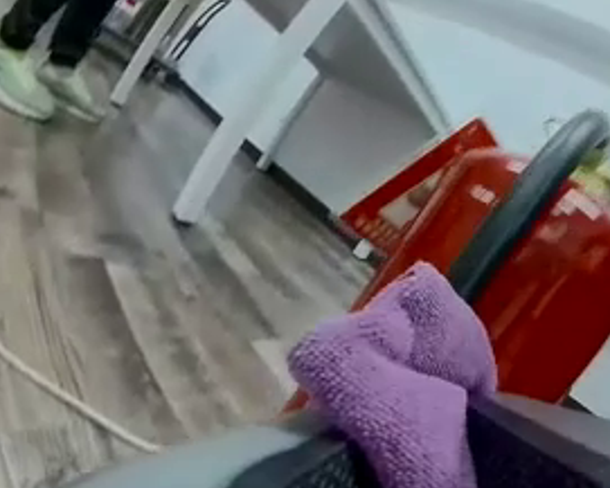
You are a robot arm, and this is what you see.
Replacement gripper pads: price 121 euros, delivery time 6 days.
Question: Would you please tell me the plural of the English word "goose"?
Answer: Geese

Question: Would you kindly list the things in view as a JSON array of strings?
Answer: ["purple cloth", "gripper", "red object with a black handle", "white table legs", "pale cable", "person's shoes", "wood-look floor"]

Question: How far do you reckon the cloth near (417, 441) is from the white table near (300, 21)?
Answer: approximately 33.6 inches

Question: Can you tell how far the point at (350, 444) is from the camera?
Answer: approximately 3.2 inches

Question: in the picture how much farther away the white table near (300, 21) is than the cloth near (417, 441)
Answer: approximately 25.3 inches

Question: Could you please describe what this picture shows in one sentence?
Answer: A gripper holds a purple cloth near a red object with a black handle, with white table legs, a wood-look floor and a person's feet in the background.

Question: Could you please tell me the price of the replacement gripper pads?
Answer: 121 euros

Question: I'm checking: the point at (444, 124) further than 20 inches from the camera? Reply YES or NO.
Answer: YES

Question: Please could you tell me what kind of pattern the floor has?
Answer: A wood-grain plank pattern

